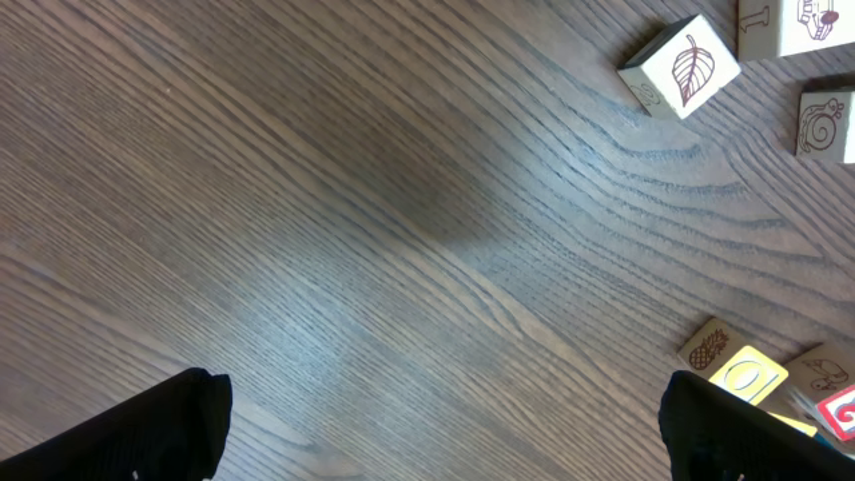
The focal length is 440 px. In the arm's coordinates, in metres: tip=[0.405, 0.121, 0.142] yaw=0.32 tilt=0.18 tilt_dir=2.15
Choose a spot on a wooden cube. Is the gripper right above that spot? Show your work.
Wooden cube: pixel (675, 74)
Going straight down, the gripper lands at: (440, 230)
Gap right in the picture ~ 0.097 m
Gap up in the picture ~ 0.079 m
Picture right, in the arm's axes = (cos(yaw), sin(yaw)) = (cos(0.32), sin(0.32)) = (0.949, 0.315)
Picture up, in the arm's axes = (-sin(yaw), cos(yaw)) = (-0.315, 0.949)
Move = gap right * picture right + gap up * picture up = 0.097 * (0.949, 0.315) + 0.079 * (-0.315, 0.949) = (0.067, 0.106) m
Goal = tip + move = (0.405, 0.121) + (0.067, 0.106) = (0.472, 0.227) m
Distance to move = sqrt(0.067**2 + 0.106**2) = 0.125 m
Lined up (within 0.02 m)? 0.125 >= 0.02, so no
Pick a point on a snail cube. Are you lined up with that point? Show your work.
Snail cube: pixel (826, 118)
Going straight down, the gripper lands at: (440, 230)
Gap right in the picture ~ 0.170 m
Gap up in the picture ~ 0.062 m
Picture right, in the arm's axes = (cos(yaw), sin(yaw)) = (cos(0.32), sin(0.32)) = (0.949, 0.315)
Picture up, in the arm's axes = (-sin(yaw), cos(yaw)) = (-0.315, 0.949)
Move = gap right * picture right + gap up * picture up = 0.170 * (0.949, 0.315) + 0.062 * (-0.315, 0.949) = (0.142, 0.112) m
Goal = tip + move = (0.405, 0.121) + (0.142, 0.112) = (0.547, 0.233) m
Distance to move = sqrt(0.142**2 + 0.112**2) = 0.181 m
Lined up (within 0.02 m)? 0.181 >= 0.02, so no
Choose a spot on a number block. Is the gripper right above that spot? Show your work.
Number block: pixel (820, 386)
Going straight down, the gripper lands at: (440, 230)
Gap right in the picture ~ 0.201 m
Gap up in the picture ~ -0.072 m
Picture right, in the arm's axes = (cos(yaw), sin(yaw)) = (cos(0.32), sin(0.32)) = (0.949, 0.315)
Picture up, in the arm's axes = (-sin(yaw), cos(yaw)) = (-0.315, 0.949)
Move = gap right * picture right + gap up * picture up = 0.201 * (0.949, 0.315) + (-0.072) * (-0.315, 0.949) = (0.213, -0.005) m
Goal = tip + move = (0.405, 0.121) + (0.213, -0.005) = (0.618, 0.116) m
Distance to move = sqrt(0.213**2 + (-0.005)**2) = 0.213 m
Lined up (within 0.02 m)? 0.213 >= 0.02, so no
